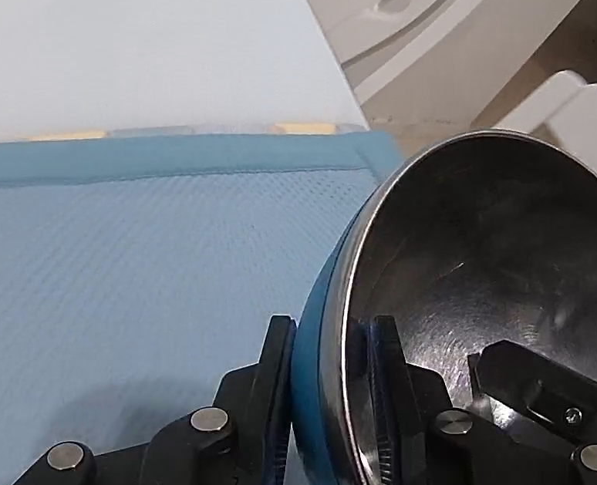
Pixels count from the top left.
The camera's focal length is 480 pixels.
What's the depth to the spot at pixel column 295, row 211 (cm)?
About 31.4cm from the camera.
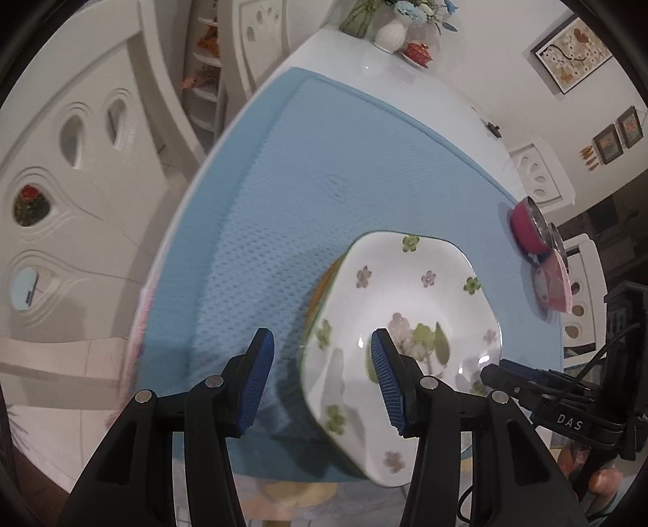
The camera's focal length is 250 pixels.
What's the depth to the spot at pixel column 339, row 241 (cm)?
About 20.1cm from the camera.
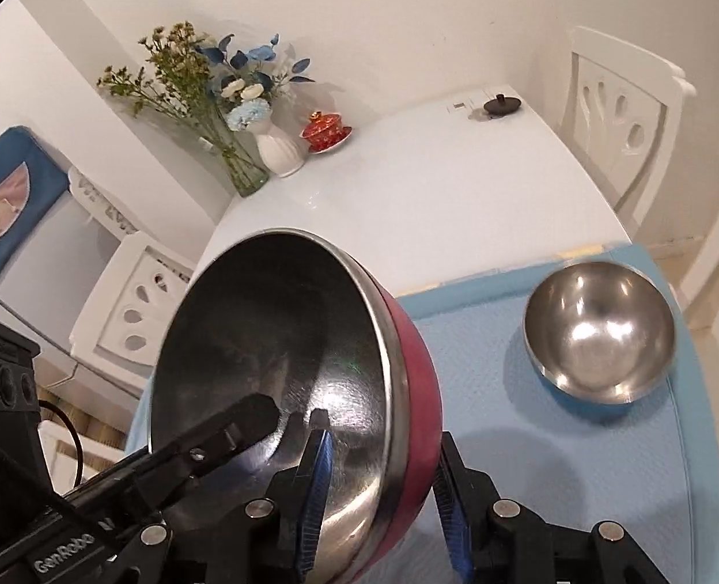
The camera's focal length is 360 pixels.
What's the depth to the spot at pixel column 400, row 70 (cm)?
About 68.0cm from the camera.
